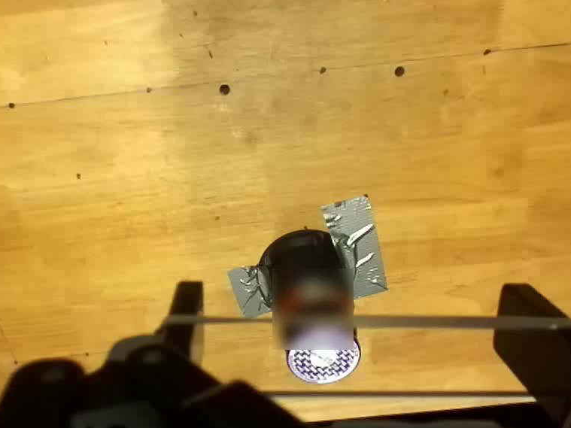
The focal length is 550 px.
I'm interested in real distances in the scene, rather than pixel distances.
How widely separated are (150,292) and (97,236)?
0.088 m

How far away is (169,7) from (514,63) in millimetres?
309

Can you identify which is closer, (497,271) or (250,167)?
(250,167)

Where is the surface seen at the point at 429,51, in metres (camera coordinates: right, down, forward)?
(0.126, -0.144, 0.501)

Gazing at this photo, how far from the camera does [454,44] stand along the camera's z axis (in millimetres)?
500

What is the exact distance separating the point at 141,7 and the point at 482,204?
38.4 cm

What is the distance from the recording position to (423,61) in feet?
1.656

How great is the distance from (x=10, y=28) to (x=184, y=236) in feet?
0.827

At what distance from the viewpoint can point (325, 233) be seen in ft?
1.926

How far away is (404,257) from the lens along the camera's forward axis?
610 millimetres

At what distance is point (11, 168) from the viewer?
1.725 feet

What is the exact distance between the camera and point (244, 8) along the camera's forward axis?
47.0cm

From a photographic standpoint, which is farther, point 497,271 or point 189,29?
point 497,271

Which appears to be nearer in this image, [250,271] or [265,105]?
[265,105]

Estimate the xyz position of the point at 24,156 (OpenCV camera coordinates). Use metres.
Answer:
(-0.253, -0.056, 0.521)

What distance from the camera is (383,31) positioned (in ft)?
1.604

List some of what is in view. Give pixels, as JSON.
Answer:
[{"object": "elastic", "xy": [441, 323]}]

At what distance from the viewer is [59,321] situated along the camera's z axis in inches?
24.44
